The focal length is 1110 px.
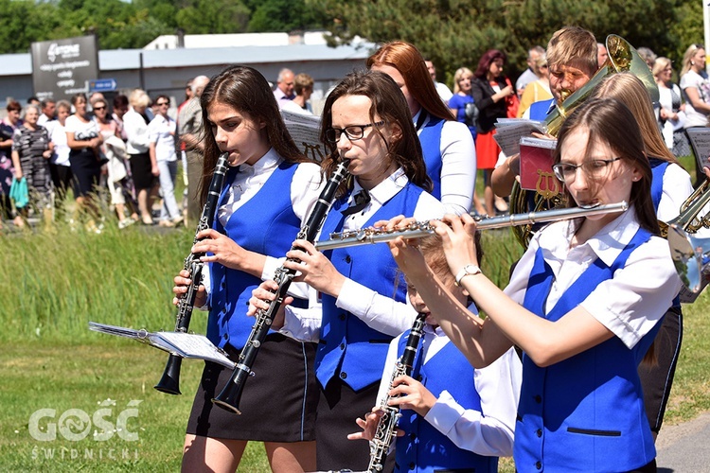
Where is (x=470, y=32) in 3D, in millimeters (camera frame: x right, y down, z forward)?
(2541, -4506, 24438)

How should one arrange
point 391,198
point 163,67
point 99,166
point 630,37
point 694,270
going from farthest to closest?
1. point 163,67
2. point 630,37
3. point 99,166
4. point 391,198
5. point 694,270

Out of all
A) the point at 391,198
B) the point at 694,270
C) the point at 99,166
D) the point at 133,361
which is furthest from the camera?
the point at 99,166

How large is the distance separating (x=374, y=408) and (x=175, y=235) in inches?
274

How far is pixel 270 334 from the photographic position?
3793mm

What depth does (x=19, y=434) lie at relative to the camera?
6.32 metres

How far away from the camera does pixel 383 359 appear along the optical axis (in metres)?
3.38

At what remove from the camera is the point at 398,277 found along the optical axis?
11.2ft

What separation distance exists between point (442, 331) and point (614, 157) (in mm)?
781

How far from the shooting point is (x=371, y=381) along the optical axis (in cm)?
337

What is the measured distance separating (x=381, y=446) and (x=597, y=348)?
685 millimetres

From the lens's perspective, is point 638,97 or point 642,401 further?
point 638,97

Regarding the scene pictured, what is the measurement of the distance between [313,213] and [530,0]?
20.7m

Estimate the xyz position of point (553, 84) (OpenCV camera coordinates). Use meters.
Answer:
(0.80, -0.61, 4.46)

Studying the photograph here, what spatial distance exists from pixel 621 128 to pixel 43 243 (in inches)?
315

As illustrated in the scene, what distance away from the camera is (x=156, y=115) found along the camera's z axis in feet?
47.3

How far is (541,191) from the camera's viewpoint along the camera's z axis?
3.67m

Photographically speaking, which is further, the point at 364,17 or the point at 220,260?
the point at 364,17

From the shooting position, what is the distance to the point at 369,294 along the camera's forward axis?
3.26m

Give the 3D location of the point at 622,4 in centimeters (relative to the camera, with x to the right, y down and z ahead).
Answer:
(552, -480, 2284)

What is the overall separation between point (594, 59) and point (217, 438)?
2125mm

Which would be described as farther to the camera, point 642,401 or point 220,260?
point 220,260

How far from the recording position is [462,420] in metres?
2.96
